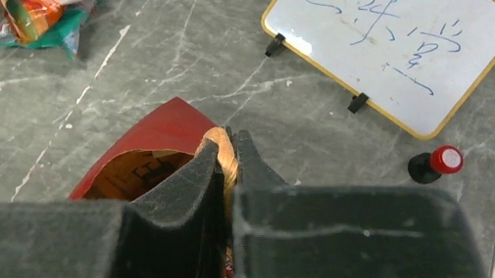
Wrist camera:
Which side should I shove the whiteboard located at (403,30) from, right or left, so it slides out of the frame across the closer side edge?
left
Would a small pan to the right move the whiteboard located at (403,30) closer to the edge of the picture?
no
